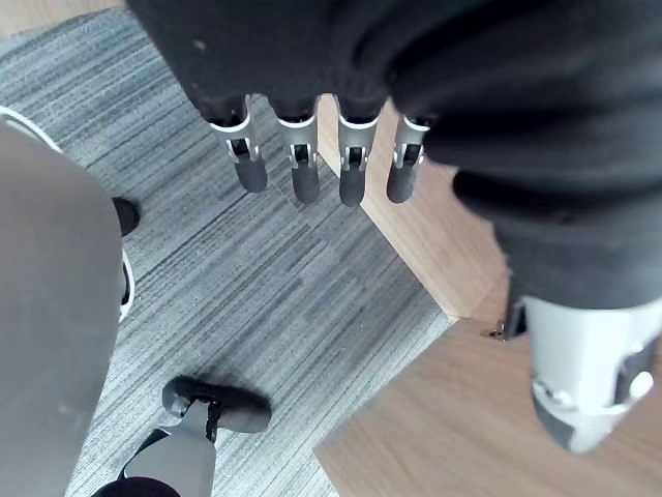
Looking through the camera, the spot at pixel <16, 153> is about 4.8 in away.
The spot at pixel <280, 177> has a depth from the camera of 24.3 in.
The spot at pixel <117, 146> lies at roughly 20.0 in from the camera.
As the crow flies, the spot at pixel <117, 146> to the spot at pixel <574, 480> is 32.0 in.
